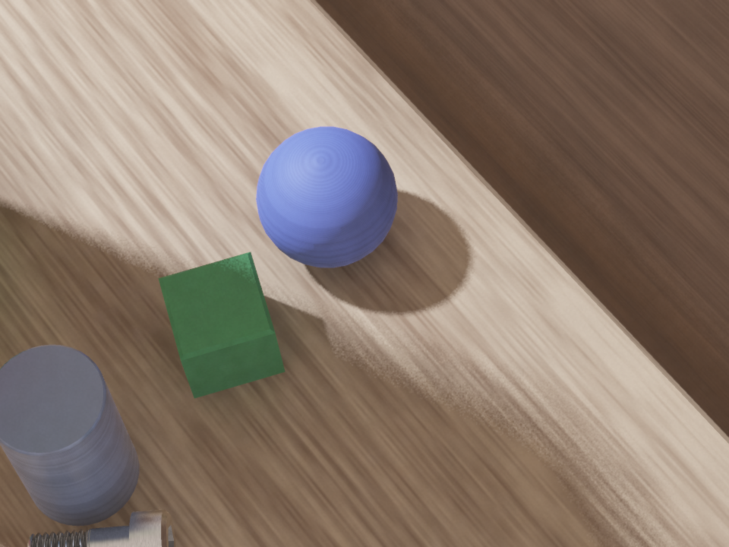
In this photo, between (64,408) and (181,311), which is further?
(181,311)

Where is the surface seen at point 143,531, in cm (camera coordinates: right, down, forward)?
(-5.8, 6.7, 52.0)

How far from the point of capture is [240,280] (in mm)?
545

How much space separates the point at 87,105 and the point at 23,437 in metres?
0.140

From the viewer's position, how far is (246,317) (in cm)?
53.9

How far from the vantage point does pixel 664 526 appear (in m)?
0.530

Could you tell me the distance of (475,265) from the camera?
0.571m

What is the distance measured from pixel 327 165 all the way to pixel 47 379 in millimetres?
97

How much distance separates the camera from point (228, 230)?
22.96 inches

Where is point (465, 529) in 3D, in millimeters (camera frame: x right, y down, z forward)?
(27, 69, 534)

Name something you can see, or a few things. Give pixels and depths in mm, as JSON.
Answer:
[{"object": "ball", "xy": [326, 197], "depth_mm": 543}, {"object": "cube", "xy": [222, 325], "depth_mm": 539}]

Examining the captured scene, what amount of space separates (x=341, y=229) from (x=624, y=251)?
72.4 centimetres

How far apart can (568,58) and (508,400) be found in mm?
620

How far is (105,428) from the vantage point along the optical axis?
1.671 ft

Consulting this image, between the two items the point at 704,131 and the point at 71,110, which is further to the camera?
the point at 704,131

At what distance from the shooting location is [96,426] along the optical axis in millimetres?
503

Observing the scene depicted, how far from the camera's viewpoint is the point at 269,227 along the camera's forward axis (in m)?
0.554
